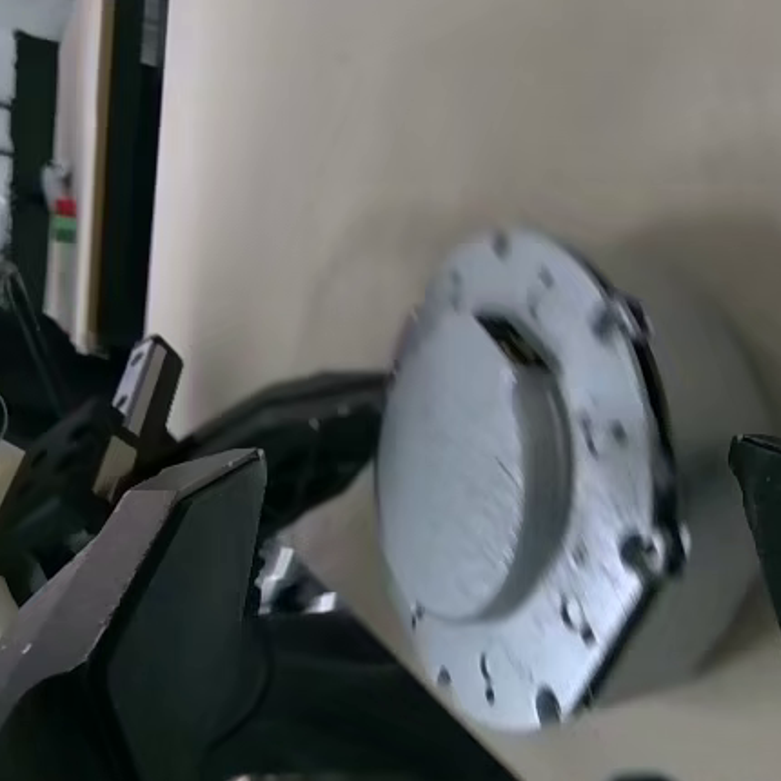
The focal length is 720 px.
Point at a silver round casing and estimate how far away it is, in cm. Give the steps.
Location: (567, 543)
Opposite edges: (552, 721), (582, 260)
Apparent span = sqrt((582 - 552)^2 + (721 - 260)^2) = 462 px
True span ≈ 7.5 cm
Distance from the camera = focal length * true span / apparent span = 720 * 7.5 / 462 = 11.7 cm
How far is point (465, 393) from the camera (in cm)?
13.4
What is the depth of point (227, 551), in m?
0.085
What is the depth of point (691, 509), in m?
0.105
